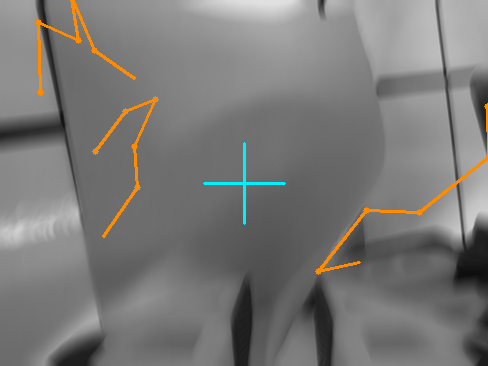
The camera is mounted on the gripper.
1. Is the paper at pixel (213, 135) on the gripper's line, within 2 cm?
Nope.
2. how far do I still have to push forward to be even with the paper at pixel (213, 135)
4.2 cm in the pointing direction.
